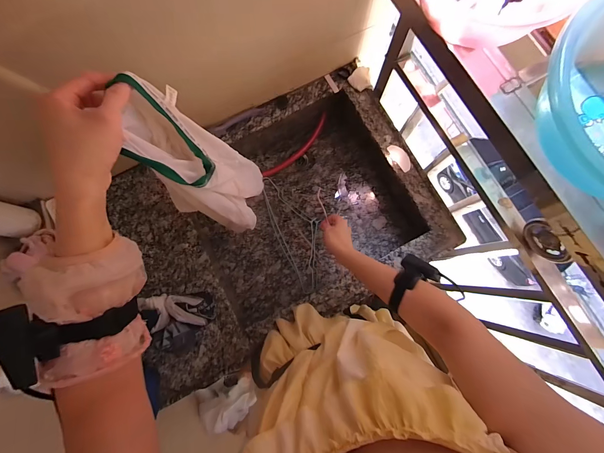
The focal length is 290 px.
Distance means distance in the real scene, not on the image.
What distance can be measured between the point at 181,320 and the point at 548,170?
0.759m

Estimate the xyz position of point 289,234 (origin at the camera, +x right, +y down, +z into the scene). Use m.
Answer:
(-0.040, 0.027, 0.911)

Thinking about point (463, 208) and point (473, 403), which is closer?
point (473, 403)

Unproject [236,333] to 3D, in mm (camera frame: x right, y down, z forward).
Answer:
(-159, 261, 701)

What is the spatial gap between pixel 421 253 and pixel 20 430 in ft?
2.963

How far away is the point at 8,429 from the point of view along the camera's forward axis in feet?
1.710

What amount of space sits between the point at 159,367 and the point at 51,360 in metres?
0.465

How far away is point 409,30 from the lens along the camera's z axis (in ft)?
1.954

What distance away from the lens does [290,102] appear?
0.815m

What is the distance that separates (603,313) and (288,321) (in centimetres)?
60.0

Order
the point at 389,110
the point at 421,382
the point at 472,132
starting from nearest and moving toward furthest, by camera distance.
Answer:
the point at 421,382 < the point at 472,132 < the point at 389,110

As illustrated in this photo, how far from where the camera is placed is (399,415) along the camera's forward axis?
0.260 metres

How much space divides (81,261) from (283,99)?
682mm

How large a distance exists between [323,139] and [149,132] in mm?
666

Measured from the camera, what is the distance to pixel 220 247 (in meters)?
0.907

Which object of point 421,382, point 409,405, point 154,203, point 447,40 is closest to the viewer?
point 409,405

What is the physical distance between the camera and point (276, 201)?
926 millimetres

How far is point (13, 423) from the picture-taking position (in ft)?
1.739

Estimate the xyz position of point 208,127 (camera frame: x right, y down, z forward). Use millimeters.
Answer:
(-246, -261, 764)

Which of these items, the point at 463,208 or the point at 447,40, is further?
the point at 463,208

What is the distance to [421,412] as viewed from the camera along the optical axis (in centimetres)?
25.8

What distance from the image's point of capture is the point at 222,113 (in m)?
0.759

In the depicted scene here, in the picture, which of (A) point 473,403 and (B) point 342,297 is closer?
(A) point 473,403
